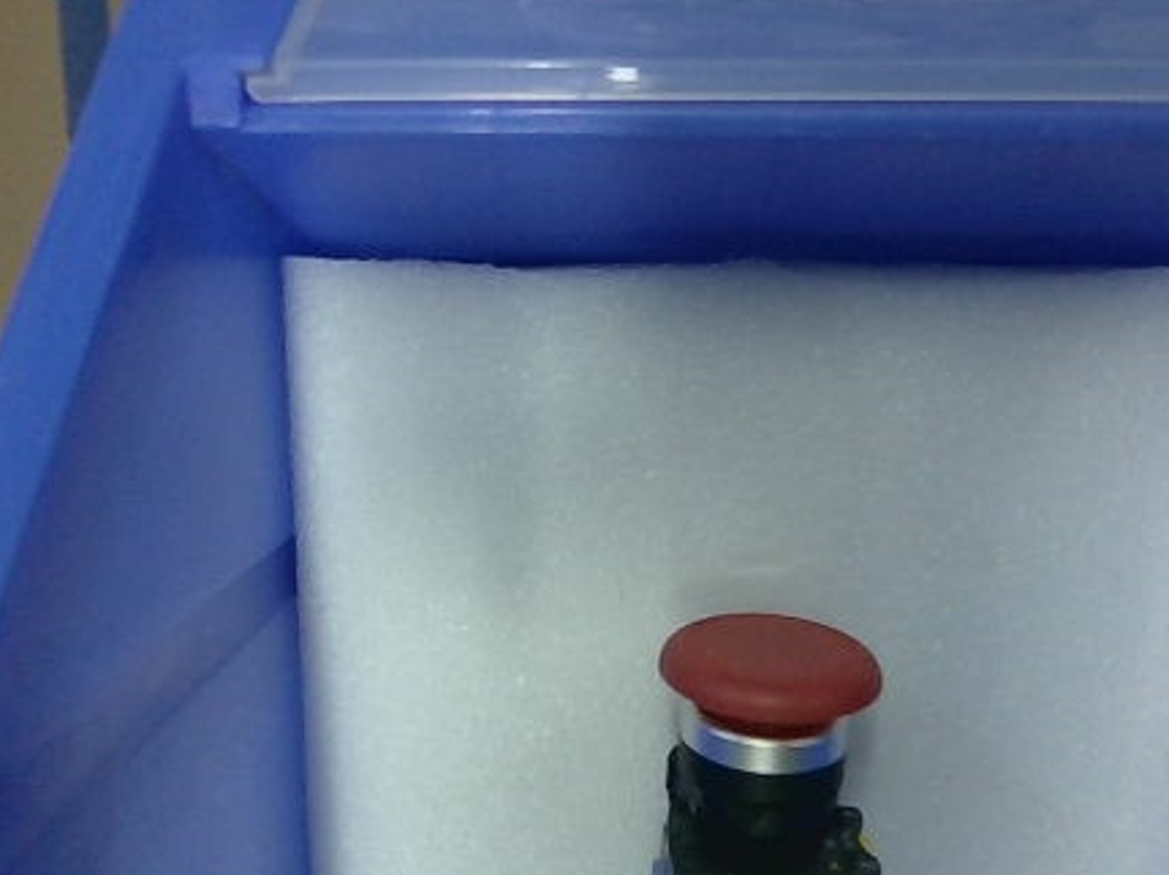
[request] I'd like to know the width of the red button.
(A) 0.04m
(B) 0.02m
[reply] A
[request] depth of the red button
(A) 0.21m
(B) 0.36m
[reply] A
